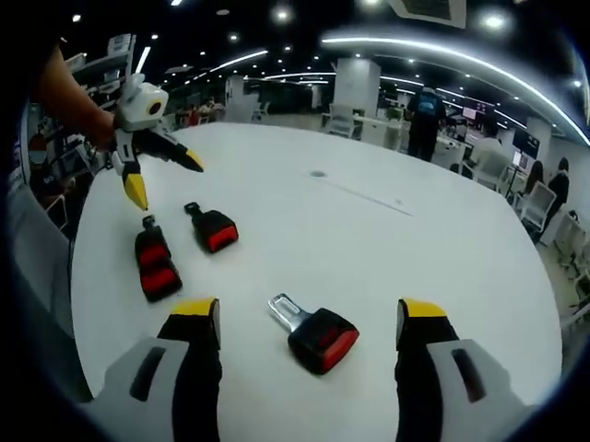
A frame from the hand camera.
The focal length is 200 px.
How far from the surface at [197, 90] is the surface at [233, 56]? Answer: 1639 mm
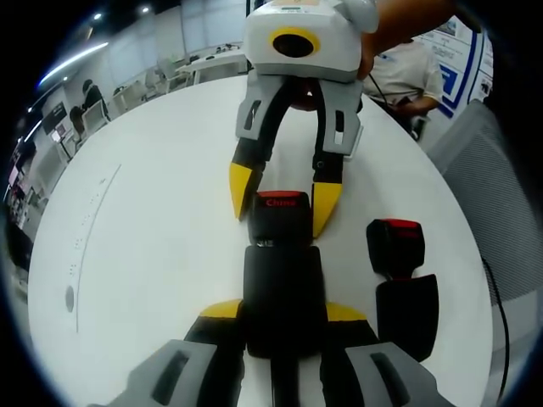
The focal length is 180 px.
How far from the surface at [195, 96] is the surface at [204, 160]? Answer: 344 mm
